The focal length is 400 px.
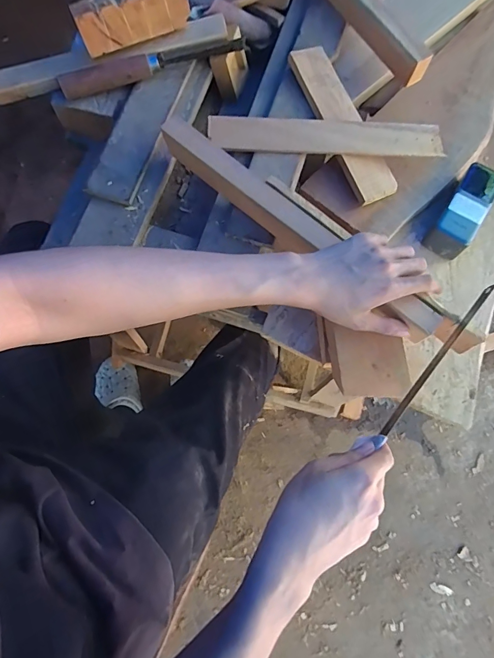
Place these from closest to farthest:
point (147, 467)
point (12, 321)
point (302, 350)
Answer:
point (12, 321)
point (147, 467)
point (302, 350)

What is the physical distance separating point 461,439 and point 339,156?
93.5 cm

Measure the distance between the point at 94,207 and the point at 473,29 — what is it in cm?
69.2

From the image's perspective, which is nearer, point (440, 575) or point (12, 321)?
point (12, 321)

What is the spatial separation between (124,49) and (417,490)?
1.180 m

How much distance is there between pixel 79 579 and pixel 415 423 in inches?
38.98

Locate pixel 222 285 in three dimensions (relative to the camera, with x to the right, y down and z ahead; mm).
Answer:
(-23, -40, 381)

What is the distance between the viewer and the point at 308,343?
535mm

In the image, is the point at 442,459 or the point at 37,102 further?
the point at 37,102

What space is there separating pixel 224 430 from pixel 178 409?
79 millimetres

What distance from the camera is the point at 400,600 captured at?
1015 millimetres

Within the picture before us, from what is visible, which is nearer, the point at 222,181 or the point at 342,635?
the point at 222,181

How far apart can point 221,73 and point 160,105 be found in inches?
4.50

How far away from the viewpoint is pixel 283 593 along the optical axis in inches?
11.93

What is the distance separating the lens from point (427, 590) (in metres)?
1.026

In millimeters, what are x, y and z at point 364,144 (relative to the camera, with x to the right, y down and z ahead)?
(165, -258, 563)

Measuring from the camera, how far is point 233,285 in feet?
1.264

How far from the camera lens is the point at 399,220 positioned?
1.871 ft

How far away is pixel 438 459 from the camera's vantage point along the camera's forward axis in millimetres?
1108

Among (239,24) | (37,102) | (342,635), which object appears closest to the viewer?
(239,24)

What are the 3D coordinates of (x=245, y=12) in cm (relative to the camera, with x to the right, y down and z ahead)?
(-0.2, -48.6, 62.9)

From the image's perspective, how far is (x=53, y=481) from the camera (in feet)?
1.428

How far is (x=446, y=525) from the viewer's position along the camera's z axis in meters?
1.065
